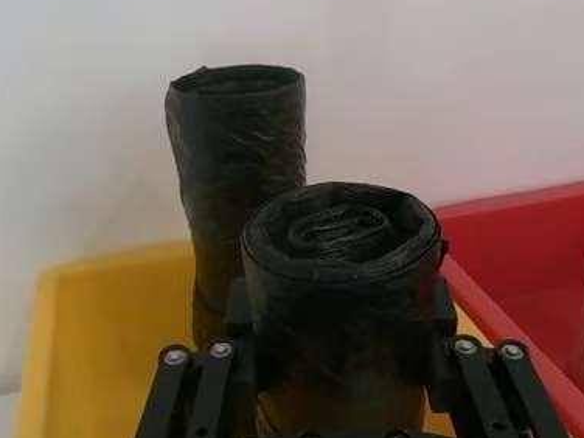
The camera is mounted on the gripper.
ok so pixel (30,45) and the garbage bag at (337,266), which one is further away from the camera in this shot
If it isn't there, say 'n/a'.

pixel (30,45)

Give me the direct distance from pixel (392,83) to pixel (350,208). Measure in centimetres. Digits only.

16

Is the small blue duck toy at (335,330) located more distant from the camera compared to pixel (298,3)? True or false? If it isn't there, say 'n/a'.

n/a

